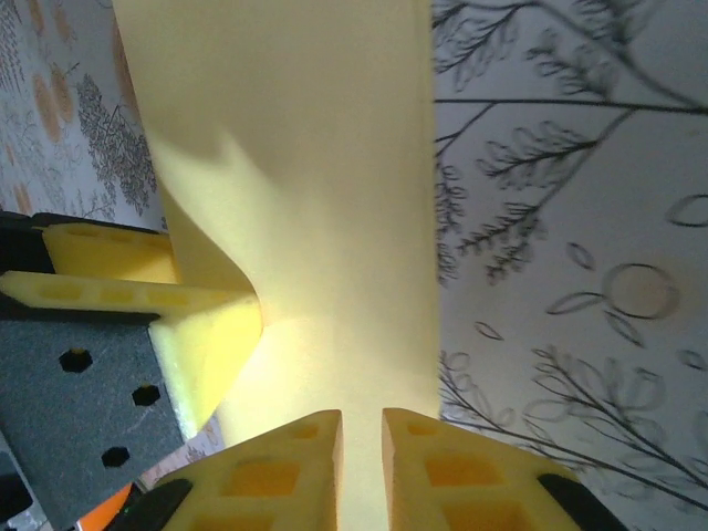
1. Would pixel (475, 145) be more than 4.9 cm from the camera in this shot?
yes
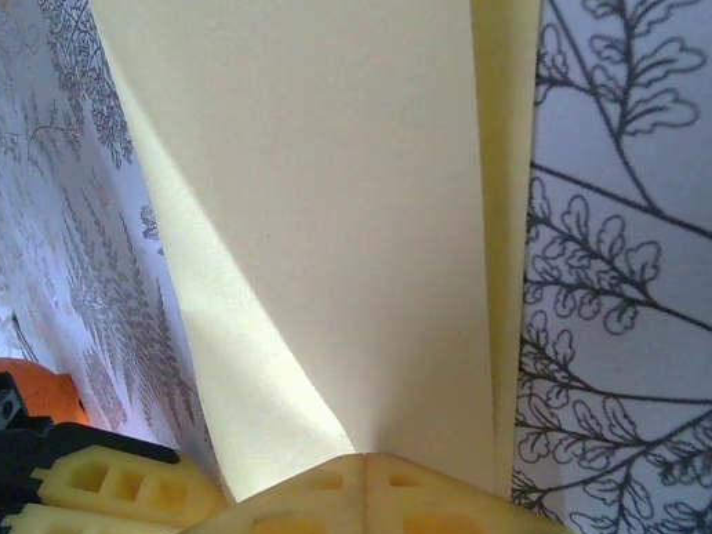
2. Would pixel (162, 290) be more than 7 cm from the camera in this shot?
yes
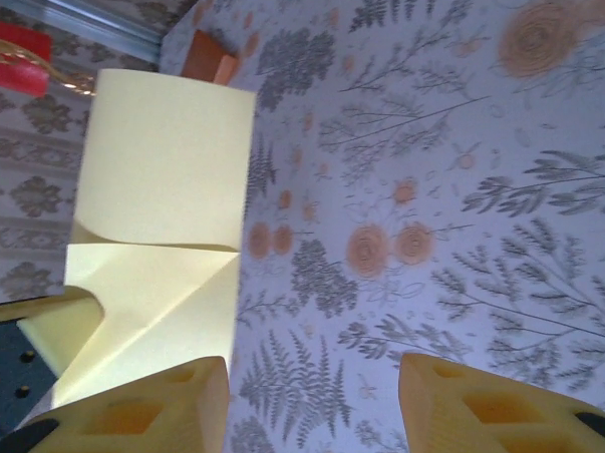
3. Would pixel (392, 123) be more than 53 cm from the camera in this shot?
no
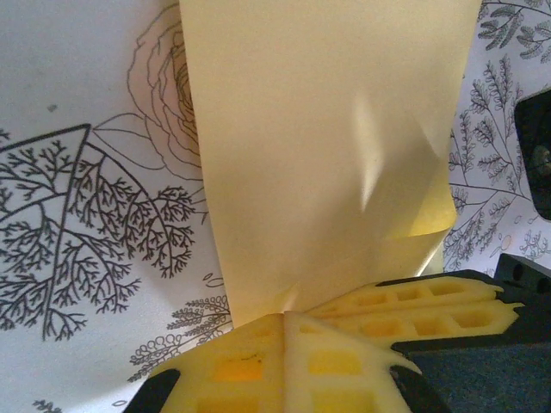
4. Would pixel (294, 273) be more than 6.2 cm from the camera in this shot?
yes
